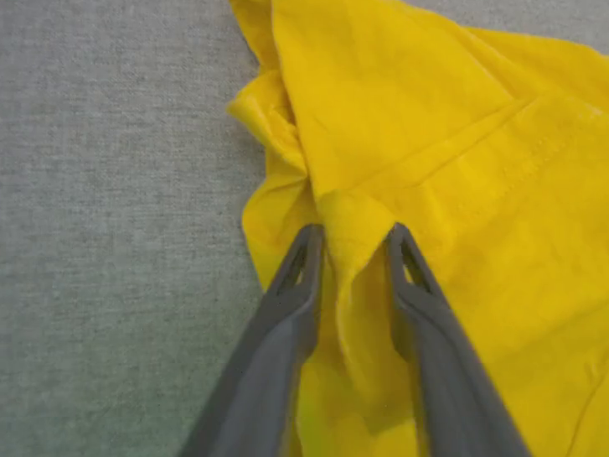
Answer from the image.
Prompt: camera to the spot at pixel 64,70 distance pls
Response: About 126 mm.

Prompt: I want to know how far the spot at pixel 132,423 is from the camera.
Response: About 111 mm.

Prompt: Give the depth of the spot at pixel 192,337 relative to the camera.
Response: About 117 mm.

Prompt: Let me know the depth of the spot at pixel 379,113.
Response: About 128 mm.

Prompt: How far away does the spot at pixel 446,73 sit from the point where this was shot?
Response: About 135 mm.

